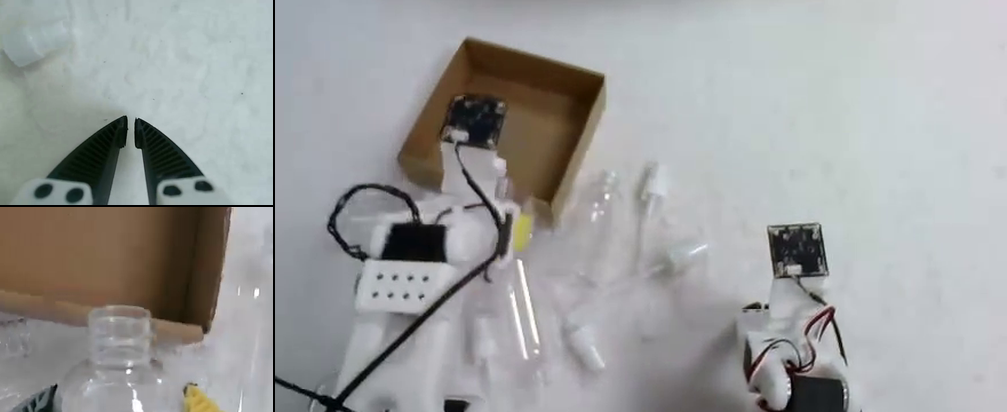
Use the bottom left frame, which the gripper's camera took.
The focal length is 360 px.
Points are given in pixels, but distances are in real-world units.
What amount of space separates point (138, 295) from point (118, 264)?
2.0cm

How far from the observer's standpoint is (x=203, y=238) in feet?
0.61

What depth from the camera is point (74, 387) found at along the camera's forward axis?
0.11m

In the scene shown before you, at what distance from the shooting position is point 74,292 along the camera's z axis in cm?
19.6

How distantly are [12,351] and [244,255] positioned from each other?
13.6 cm

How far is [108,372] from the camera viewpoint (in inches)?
4.29

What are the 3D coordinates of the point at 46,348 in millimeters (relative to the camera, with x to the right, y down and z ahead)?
(-50, 21, 193)

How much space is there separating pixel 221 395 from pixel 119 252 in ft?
0.31

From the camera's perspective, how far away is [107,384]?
108mm

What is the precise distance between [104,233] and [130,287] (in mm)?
34

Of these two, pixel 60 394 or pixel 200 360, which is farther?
pixel 200 360

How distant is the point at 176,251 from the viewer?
0.20m

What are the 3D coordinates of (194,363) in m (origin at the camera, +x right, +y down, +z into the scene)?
(0.030, 0.029, 0.193)

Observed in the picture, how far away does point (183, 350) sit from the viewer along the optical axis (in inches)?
7.60

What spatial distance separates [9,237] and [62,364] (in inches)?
3.07

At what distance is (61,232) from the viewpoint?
0.20 m

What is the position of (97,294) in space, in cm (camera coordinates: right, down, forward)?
(-2.2, -0.8, 19.6)

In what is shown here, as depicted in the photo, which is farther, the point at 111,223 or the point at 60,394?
the point at 111,223

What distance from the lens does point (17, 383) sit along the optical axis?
0.626ft

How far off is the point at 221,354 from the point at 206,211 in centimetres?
7.4
